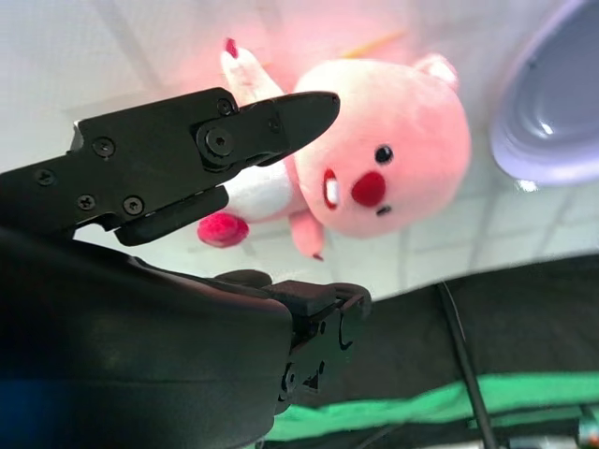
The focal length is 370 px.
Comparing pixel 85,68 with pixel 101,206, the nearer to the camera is pixel 101,206.
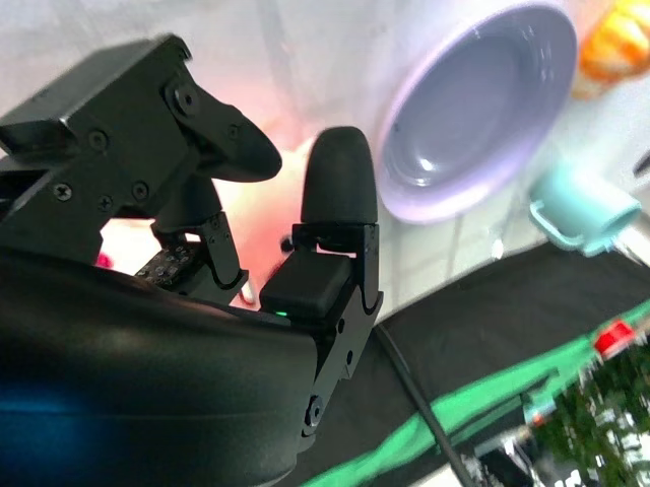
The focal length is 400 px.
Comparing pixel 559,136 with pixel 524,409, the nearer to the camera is pixel 559,136.
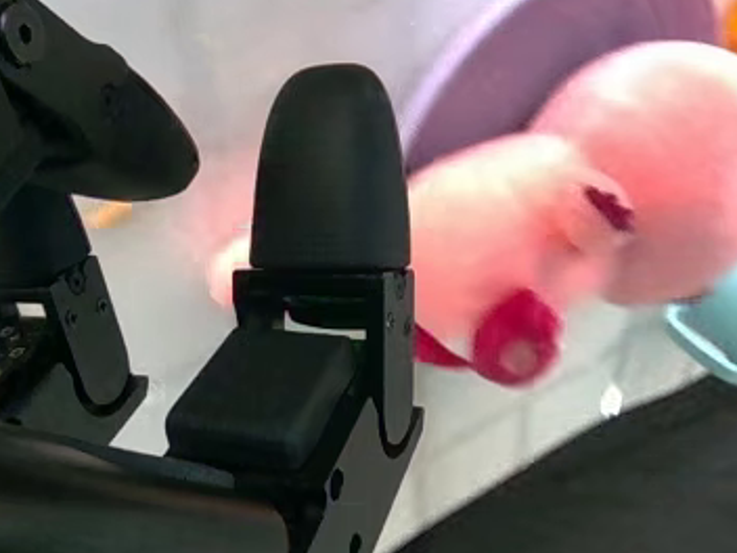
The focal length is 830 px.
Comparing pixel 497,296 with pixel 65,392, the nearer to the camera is pixel 65,392.
